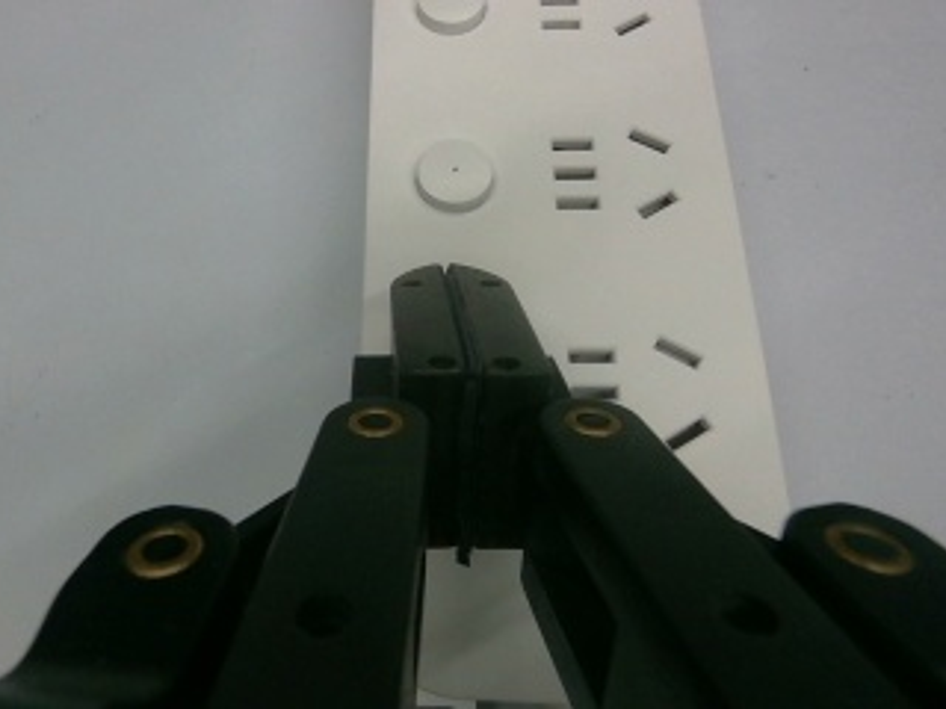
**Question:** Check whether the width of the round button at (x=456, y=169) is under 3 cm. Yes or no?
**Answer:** yes

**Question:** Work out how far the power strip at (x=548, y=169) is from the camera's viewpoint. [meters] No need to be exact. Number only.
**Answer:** 0.12

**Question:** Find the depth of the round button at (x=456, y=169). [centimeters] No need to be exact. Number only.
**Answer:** 12

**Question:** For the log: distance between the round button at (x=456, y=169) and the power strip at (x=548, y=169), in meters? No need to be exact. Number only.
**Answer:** 0.02

